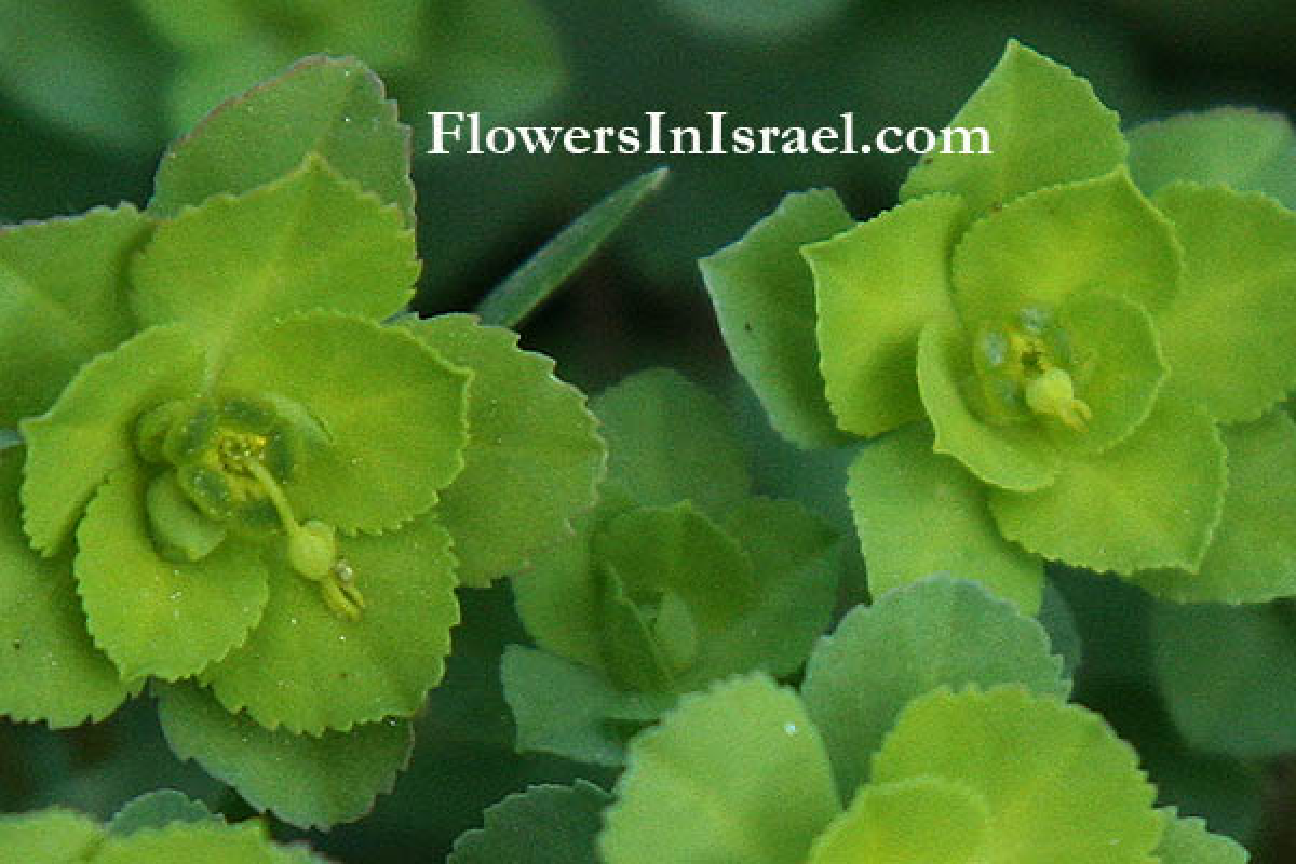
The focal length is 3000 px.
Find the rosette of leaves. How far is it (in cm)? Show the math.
Location: (662, 577)
Endpoints: (562, 754), (739, 452)
Span in pixels = √((739 − 562)² + (754 − 452)²) = 350 px
Real span ≈ 1.8 cm
Distance from the camera = focal length × real span / span in pixels = 3000 × 1.8 / 350 = 15.4 cm
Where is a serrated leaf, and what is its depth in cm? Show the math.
Location: (275, 258)
Endpoints: (135, 286), (413, 234)
Span in pixels = √((413 − 135)² + (286 − 234)²) = 283 px
Real span ≈ 1.3 cm
Distance from the camera = focal length × real span / span in pixels = 3000 × 1.3 / 283 = 13.8 cm
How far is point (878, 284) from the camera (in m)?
0.148
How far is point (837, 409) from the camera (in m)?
0.147
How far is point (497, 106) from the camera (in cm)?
17.8
